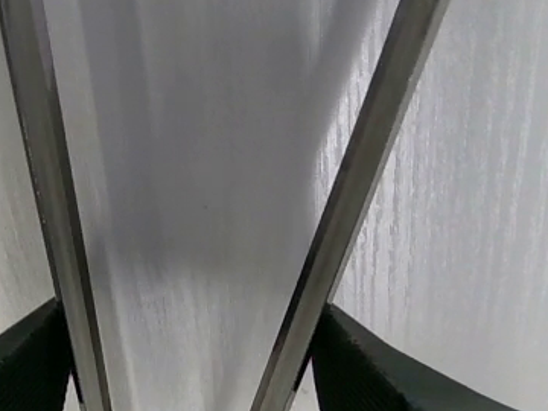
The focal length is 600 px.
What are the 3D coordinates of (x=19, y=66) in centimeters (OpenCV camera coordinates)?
(-5.6, -3.1, 12.7)

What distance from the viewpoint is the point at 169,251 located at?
14.8 centimetres

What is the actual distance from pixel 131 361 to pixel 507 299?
10.2 cm

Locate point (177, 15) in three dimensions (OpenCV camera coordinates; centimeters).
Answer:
(-2.1, -4.1, 12.8)

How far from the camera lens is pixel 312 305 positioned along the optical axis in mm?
158

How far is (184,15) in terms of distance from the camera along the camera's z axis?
12.8cm

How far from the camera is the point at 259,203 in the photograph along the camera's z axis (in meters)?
0.146

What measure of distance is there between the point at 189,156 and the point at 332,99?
0.115 ft

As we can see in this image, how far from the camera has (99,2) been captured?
0.125 metres

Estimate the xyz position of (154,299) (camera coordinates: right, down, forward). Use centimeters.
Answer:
(-3.1, 2.4, 15.3)

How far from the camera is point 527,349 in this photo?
0.171m

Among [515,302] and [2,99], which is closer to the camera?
[2,99]

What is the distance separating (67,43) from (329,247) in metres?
0.079

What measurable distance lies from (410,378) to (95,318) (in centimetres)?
9.1

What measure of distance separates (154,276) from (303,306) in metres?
0.040

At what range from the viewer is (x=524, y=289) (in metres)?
0.163

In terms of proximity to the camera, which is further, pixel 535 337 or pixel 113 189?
pixel 535 337

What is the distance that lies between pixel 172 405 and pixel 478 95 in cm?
11.4

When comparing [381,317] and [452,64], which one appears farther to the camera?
[381,317]

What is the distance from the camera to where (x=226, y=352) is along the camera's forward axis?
161 millimetres

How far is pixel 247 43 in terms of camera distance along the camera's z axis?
0.433 ft
